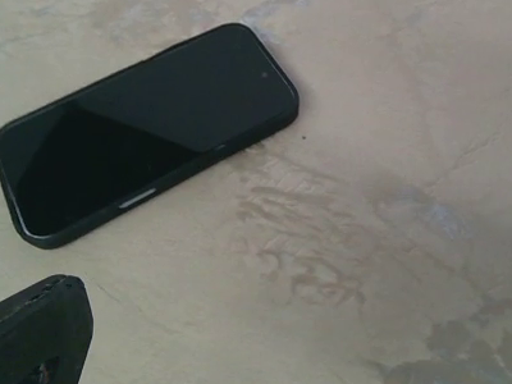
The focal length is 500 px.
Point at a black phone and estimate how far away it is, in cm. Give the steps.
Pixel: (105, 147)
Edge pixels: (5, 199), (276, 63)
Span in pixels = √((276 - 5)² + (199 - 63)²) = 303 px
True span ≈ 15.2 cm
Depth = focal length · true span / span in pixels = 500 · 15.2 / 303 = 25.1 cm
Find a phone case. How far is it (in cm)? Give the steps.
Pixel: (256, 135)
Edge pixels: (6, 198), (277, 62)
Span in pixels = √((277 - 6)² + (198 - 62)²) = 303 px
True span ≈ 15.2 cm
Depth = focal length · true span / span in pixels = 500 · 15.2 / 303 = 25.1 cm
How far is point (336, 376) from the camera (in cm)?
21.3
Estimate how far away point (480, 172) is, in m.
0.263
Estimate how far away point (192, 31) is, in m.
0.307
